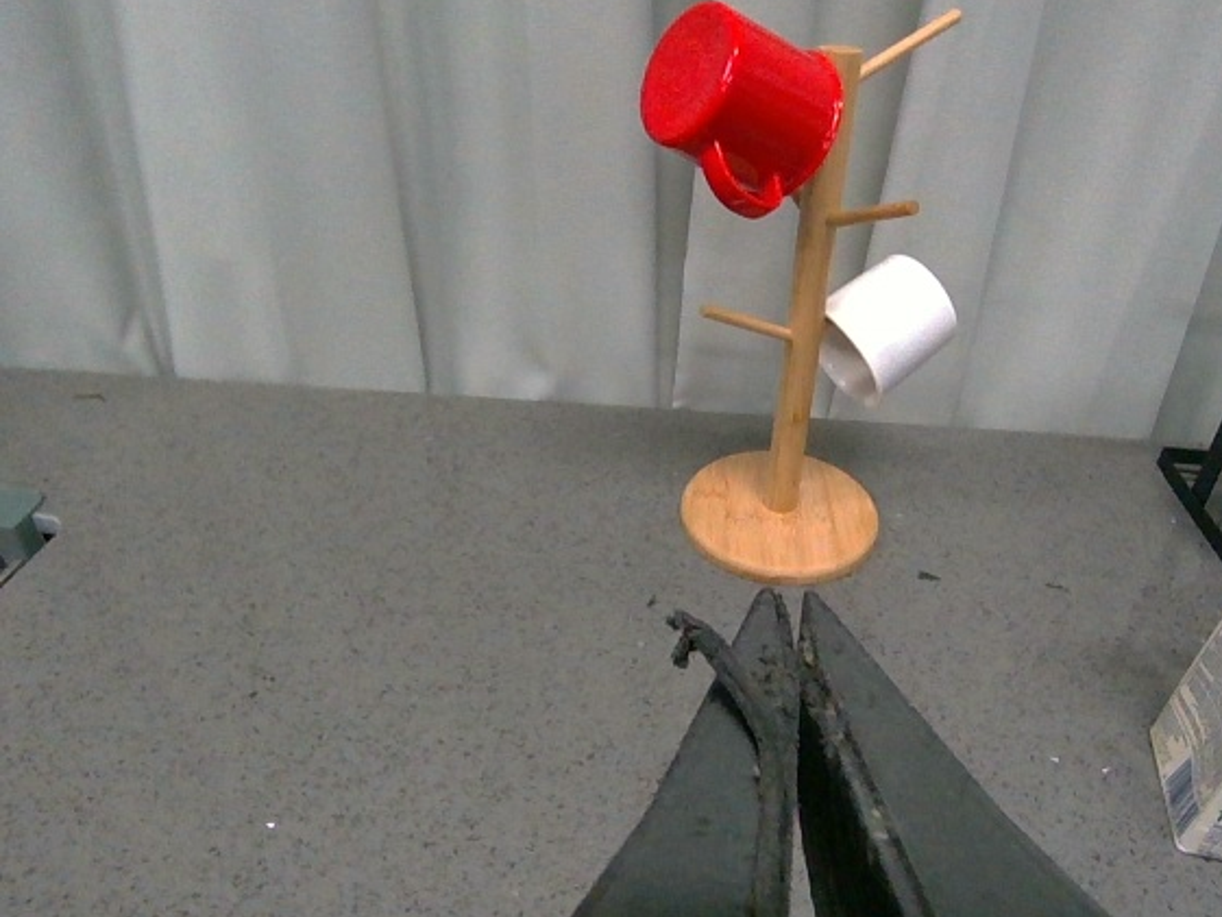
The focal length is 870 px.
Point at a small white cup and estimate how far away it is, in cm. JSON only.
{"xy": [894, 316], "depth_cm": 49.2}
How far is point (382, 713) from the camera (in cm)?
42.6
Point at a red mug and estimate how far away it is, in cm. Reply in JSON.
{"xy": [732, 96], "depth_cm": 37.0}
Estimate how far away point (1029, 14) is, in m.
0.525
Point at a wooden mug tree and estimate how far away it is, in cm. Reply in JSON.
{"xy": [776, 517], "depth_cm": 56.2}
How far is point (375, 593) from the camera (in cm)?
49.6
